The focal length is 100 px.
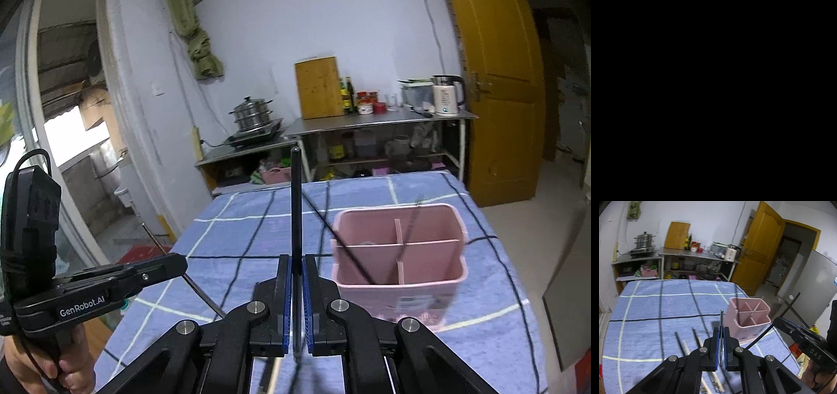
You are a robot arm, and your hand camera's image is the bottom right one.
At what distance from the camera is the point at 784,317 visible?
103.8 cm

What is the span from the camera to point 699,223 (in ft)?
4.038

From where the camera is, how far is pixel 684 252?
115.5 centimetres

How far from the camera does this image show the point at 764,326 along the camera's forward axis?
0.312 m

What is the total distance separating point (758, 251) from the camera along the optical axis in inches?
59.91

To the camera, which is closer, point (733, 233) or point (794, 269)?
point (733, 233)

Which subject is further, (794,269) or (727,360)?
(794,269)

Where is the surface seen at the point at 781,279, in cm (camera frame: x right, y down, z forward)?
(256.1, -78.5, 342.7)

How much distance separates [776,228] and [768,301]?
5.832 feet

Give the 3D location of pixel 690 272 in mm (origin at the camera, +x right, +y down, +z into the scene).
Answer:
(-444, -408, 1528)

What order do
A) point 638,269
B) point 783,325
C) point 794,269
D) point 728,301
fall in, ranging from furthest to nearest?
point 794,269, point 638,269, point 728,301, point 783,325

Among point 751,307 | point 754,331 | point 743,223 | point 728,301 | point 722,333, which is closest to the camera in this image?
point 722,333

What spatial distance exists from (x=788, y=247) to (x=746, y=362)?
3821 mm

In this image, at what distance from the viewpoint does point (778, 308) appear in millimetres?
2190

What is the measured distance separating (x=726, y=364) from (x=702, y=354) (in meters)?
0.020

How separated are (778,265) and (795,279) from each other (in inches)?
49.22

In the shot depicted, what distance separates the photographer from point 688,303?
427 millimetres

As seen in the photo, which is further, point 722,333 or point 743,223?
point 743,223

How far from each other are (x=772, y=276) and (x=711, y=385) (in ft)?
13.111

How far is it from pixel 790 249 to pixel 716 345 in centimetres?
376.5

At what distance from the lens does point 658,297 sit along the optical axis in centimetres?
40.7

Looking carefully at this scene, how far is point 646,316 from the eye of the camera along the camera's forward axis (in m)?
0.305

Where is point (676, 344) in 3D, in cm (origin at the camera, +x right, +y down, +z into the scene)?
(-13.1, 14.3, 26.5)
